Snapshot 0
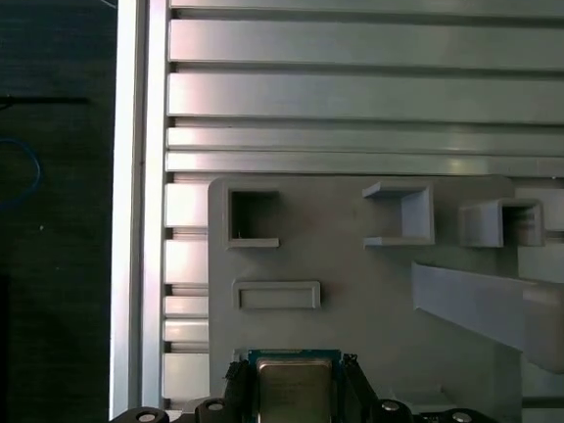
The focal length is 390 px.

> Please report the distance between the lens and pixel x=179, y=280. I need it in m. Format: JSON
{"value_m": 0.270}
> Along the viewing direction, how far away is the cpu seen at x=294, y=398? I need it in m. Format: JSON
{"value_m": 0.145}
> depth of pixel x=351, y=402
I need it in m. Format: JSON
{"value_m": 0.127}
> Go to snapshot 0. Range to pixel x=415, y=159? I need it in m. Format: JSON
{"value_m": 0.283}
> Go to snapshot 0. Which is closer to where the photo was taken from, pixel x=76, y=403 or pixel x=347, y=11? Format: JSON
{"value": "pixel x=347, y=11"}
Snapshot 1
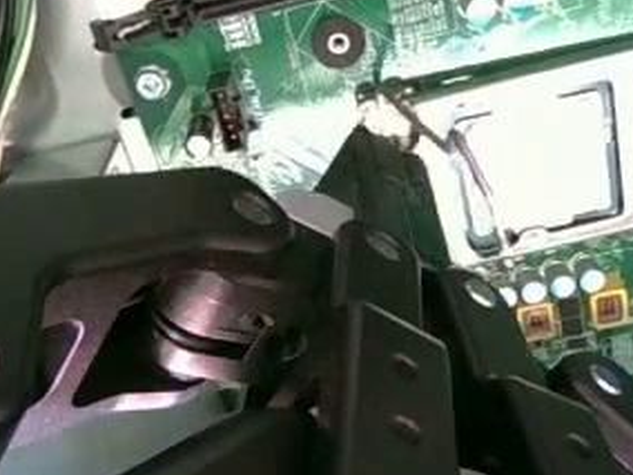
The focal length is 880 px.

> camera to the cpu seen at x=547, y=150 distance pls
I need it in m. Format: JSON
{"value_m": 0.205}
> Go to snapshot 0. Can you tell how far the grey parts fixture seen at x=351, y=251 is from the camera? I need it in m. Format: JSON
{"value_m": 0.270}
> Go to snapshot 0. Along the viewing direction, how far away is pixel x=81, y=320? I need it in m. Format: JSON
{"value_m": 1.087}
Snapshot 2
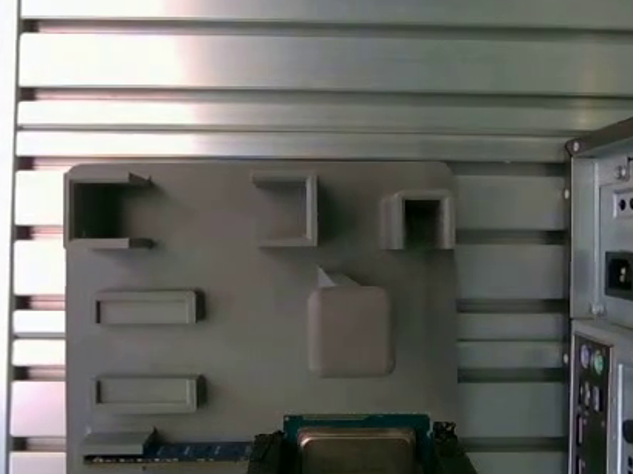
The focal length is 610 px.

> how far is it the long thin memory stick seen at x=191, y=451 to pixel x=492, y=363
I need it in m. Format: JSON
{"value_m": 0.175}
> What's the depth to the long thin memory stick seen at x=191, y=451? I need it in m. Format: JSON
{"value_m": 0.330}
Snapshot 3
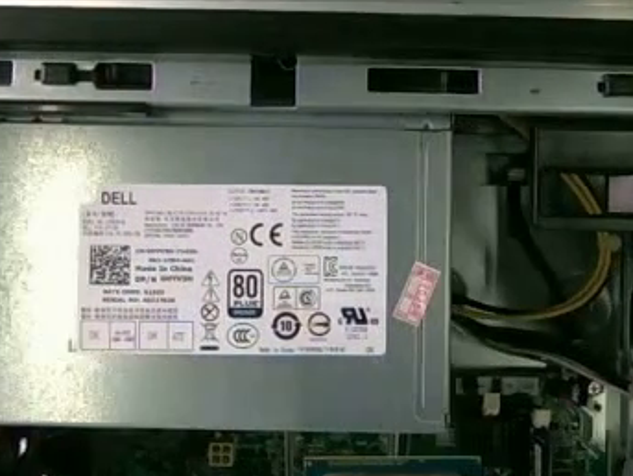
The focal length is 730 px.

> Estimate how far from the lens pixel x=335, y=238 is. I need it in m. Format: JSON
{"value_m": 0.184}
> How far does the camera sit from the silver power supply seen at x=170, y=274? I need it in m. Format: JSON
{"value_m": 0.185}
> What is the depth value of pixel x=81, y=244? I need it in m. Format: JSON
{"value_m": 0.186}
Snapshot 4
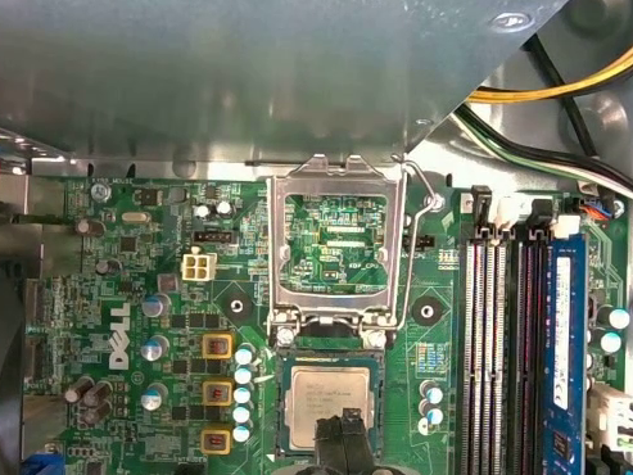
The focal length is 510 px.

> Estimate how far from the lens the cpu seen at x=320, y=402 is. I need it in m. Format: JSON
{"value_m": 0.195}
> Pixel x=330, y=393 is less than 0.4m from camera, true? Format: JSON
{"value": true}
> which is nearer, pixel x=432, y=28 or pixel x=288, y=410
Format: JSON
{"value": "pixel x=432, y=28"}
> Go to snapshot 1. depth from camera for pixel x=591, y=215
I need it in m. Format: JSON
{"value_m": 0.214}
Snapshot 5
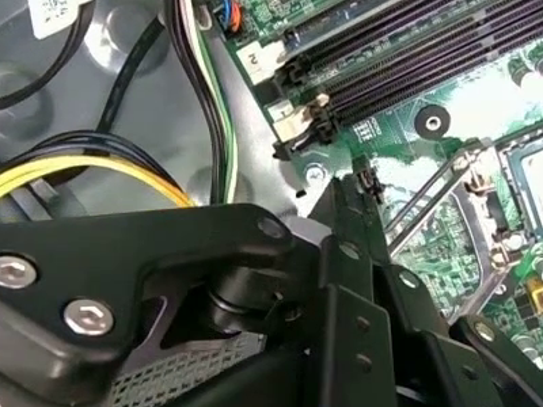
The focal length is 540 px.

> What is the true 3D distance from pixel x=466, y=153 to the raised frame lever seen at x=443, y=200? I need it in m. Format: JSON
{"value_m": 0.019}
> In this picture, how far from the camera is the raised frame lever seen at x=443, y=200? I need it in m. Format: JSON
{"value_m": 0.191}
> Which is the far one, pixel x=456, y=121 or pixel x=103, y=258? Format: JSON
{"value": "pixel x=456, y=121"}
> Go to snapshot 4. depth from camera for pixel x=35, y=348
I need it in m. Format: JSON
{"value_m": 0.195}
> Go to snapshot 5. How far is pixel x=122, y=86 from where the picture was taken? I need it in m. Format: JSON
{"value_m": 0.192}
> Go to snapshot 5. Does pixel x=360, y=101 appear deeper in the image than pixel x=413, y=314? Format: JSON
{"value": true}
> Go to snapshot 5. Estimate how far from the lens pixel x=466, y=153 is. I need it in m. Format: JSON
{"value_m": 0.181}
